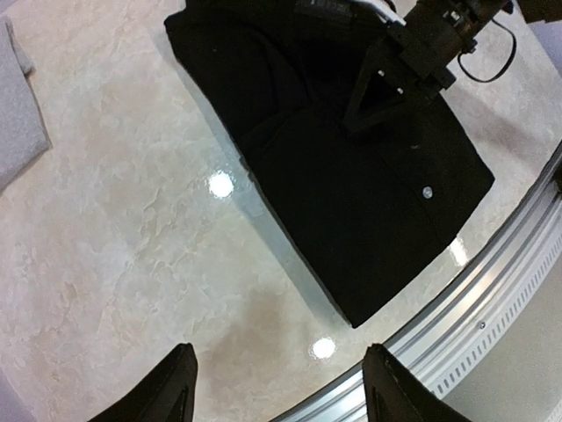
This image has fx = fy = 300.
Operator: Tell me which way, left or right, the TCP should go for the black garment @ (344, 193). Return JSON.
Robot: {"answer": "right"}
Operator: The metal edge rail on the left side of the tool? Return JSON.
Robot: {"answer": false}
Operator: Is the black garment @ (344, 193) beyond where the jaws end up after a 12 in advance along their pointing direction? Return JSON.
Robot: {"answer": false}
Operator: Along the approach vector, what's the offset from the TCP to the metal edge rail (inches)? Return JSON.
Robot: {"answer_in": 5.7}
